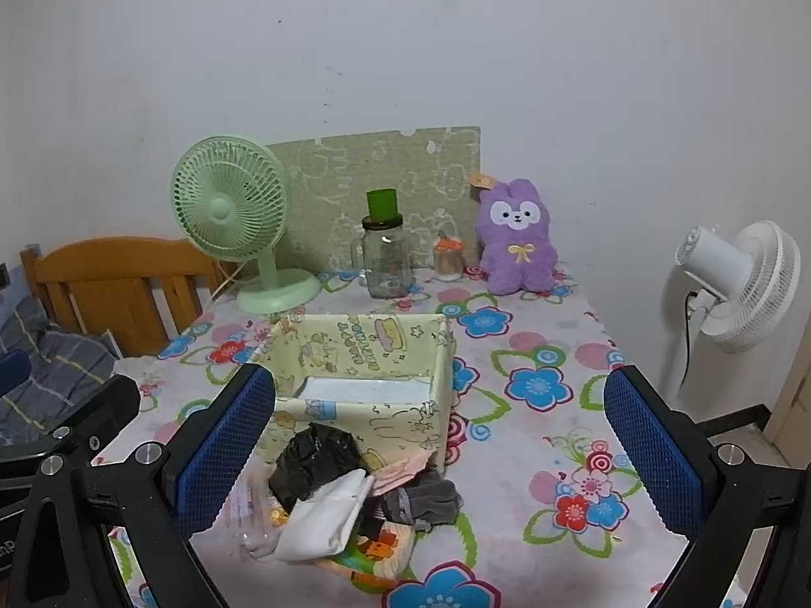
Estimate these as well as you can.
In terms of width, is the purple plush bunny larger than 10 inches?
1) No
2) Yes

1

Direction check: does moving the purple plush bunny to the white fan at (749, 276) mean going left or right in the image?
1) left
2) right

2

